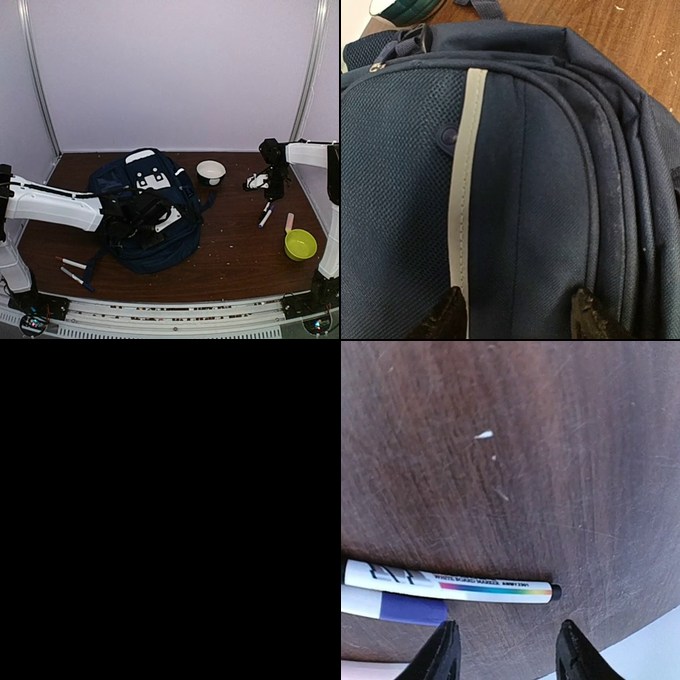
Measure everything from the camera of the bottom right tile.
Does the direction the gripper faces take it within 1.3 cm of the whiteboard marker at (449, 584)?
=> No.
